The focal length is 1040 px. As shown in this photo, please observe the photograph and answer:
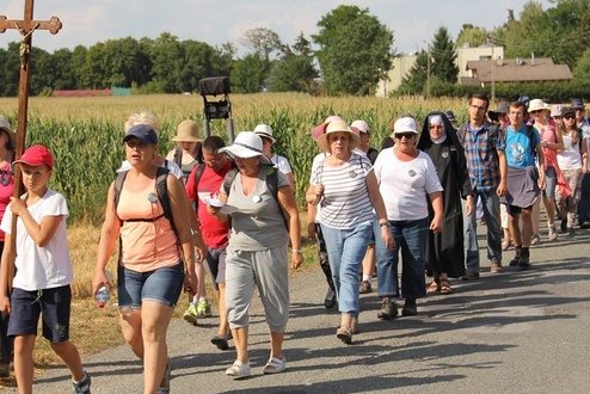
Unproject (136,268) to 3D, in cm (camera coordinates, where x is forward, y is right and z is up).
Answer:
(648, -99, -45)

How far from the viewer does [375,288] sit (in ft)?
37.8

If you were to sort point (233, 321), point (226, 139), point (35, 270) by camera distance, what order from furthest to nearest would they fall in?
point (226, 139) → point (233, 321) → point (35, 270)

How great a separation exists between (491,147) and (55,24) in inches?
270

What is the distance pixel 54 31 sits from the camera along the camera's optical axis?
6682 millimetres

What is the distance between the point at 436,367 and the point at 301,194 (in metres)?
12.3

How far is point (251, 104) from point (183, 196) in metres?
21.5

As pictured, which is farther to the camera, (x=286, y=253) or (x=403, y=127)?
(x=403, y=127)

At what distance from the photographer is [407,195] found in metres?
9.73

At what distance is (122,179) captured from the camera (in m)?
6.67

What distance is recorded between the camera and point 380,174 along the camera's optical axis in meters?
9.93

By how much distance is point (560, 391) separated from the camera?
6867 mm

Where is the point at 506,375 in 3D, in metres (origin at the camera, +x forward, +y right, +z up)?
(7.34, 1.47, -1.24)

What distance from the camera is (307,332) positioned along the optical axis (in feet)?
29.9

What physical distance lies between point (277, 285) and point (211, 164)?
1424mm

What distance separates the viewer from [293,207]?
7548mm

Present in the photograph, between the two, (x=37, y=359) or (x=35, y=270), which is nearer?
(x=35, y=270)

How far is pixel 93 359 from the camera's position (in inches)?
327

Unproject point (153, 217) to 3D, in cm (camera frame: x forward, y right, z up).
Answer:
(648, -89, -13)

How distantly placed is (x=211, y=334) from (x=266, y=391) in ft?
6.87

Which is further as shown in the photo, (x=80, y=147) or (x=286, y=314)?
(x=80, y=147)

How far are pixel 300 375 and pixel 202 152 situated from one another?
96.8 inches

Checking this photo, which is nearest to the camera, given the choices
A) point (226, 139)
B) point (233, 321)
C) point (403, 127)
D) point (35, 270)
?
point (35, 270)
